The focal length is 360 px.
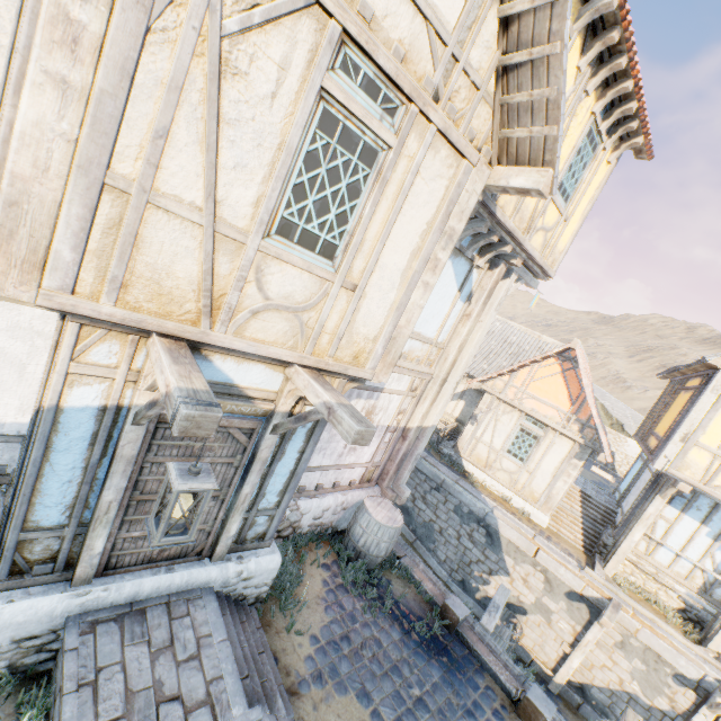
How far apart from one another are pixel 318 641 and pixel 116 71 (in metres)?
6.96

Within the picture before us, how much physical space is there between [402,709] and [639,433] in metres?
15.4

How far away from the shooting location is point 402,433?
8320 mm

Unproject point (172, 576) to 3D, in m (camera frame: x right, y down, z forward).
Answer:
(-2.29, 2.63, 4.40)

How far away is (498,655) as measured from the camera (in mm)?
6707

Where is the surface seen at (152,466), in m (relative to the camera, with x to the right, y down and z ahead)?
(-2.20, 1.12, 3.81)

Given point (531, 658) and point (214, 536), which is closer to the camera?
point (214, 536)

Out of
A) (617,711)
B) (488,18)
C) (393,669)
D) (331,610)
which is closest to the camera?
(488,18)

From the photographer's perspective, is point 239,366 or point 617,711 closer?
point 239,366

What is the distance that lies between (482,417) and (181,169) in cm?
1388

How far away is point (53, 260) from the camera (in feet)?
8.29

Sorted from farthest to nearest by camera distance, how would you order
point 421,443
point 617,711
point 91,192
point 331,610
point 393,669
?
point 617,711 → point 421,443 → point 331,610 → point 393,669 → point 91,192

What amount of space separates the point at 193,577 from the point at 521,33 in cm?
730

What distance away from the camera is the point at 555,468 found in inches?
512

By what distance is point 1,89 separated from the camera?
7.45 ft

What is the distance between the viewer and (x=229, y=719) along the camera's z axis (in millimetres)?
3541

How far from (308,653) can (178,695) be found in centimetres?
219

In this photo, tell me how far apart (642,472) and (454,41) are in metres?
15.9

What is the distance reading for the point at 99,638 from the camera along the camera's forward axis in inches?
146

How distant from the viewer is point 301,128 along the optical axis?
3047mm

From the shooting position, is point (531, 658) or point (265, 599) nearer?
point (265, 599)

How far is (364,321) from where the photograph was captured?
438 cm

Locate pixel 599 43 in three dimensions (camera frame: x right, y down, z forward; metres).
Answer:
(3.51, -4.65, 5.29)
